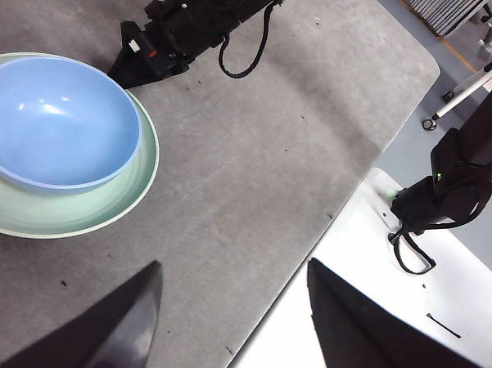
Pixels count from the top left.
Measured from the fingertips, the blue bowl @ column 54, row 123 is 308 millimetres away.
The green plate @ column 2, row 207 lies to the gripper's left.
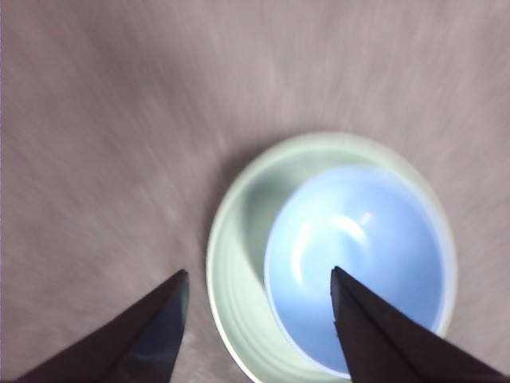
Measured from the fingertips, the blue bowl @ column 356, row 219 is 205 millimetres away.
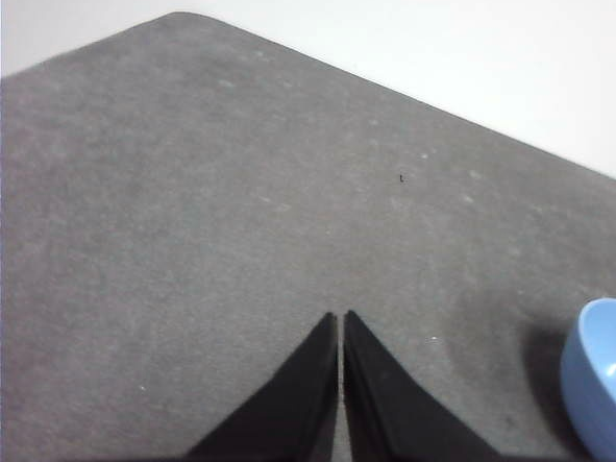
Measured from the fingertips, the blue bowl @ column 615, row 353 is 281 millimetres away.
